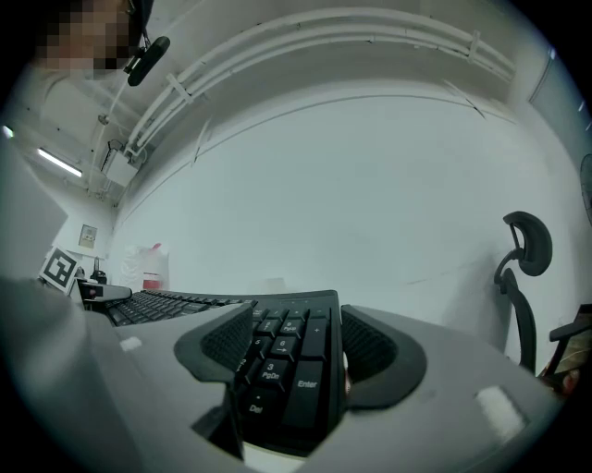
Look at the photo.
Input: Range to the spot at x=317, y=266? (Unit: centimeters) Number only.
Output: 48.9
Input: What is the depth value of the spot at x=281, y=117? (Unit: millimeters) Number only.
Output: 801
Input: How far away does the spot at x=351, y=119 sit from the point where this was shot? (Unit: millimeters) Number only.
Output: 636
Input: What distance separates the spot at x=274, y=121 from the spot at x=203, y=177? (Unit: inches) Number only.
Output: 25.4
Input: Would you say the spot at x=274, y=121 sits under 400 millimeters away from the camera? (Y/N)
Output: N
